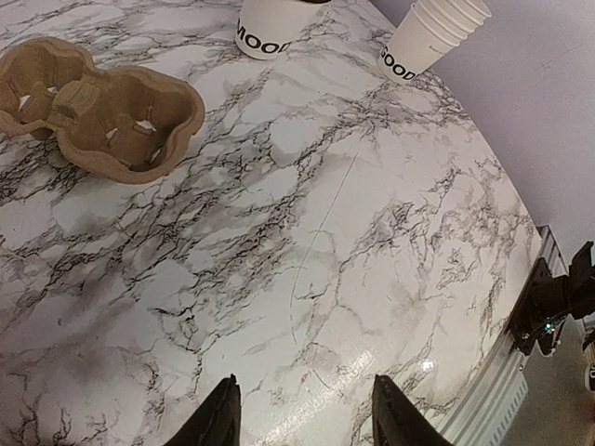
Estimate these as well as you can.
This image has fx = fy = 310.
**Question:** Estimate how much forward motion is left before the fingertips come level with the carrier. (Unit: cm) A rough figure will do. Tell me briefly.
**Answer:** Approximately 16 cm.

**Question:** Estimate how much forward motion is left before the fingertips come level with the cup. (Unit: cm) A rough figure will do. Tell me briefly.
**Answer:** Approximately 29 cm.

**Question:** For alignment with the carrier, would you move the gripper left or right? Tell me briefly.
**Answer:** The carrier? left.

**Question:** What move in the plane perpendicular to the gripper's axis makes the tool tip face the cup head-on? (Unit: cm) A rough figure will do. Tell me briefly.
**Answer:** Slide 4 cm to the left and 16 cm up.

